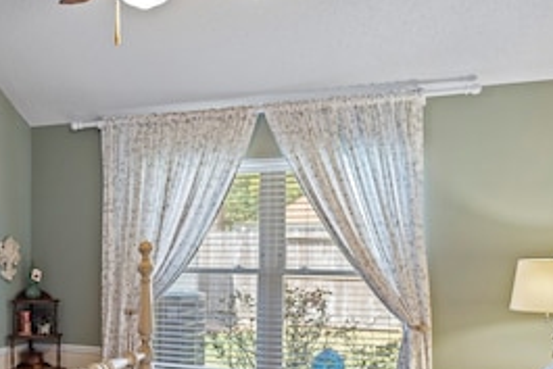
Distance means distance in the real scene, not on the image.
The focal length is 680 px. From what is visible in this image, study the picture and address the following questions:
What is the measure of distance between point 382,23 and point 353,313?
1.72 metres

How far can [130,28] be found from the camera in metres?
3.91

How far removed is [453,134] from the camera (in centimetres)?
422

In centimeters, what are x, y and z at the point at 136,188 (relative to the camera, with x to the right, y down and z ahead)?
(-95, 3, 452)

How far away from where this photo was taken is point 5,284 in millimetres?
4352

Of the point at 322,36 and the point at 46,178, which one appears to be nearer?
the point at 322,36

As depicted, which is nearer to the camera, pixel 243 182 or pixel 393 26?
pixel 393 26

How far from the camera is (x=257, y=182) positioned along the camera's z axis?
14.9 feet

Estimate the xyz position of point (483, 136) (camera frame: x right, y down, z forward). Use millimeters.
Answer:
(1121, -259, 4184)

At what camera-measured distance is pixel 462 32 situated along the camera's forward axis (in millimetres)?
3909

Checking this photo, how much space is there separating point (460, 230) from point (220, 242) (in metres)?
1.46

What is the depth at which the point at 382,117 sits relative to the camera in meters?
4.23

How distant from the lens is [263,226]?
4.52m

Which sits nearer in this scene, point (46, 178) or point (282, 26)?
point (282, 26)

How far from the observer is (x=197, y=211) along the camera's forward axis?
445 cm

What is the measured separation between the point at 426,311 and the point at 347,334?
0.52 meters

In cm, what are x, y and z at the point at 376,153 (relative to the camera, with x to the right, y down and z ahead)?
(56, -18, 421)

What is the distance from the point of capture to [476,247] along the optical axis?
163 inches

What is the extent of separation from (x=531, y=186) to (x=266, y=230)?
152cm

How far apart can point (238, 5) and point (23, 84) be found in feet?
5.33

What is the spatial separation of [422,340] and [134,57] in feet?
7.80
